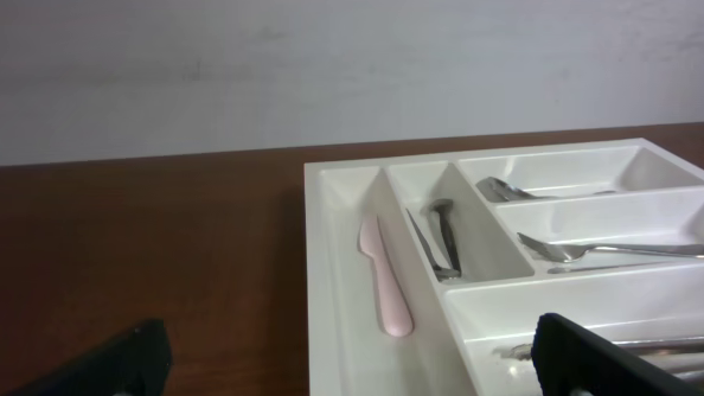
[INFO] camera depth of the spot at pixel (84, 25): 51.5 centimeters
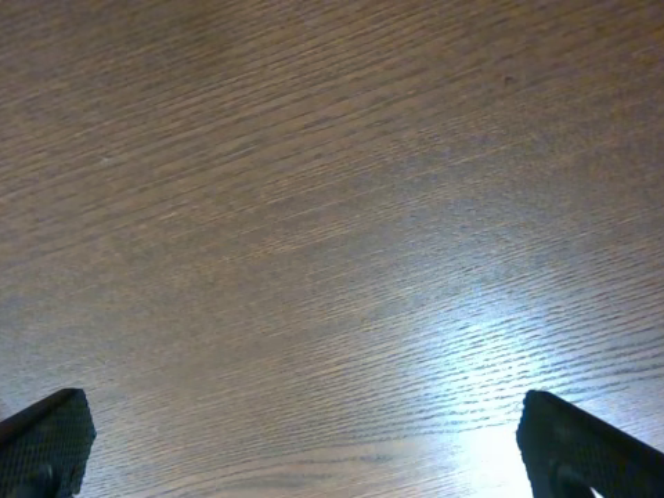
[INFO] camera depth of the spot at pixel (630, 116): 20.7 centimeters
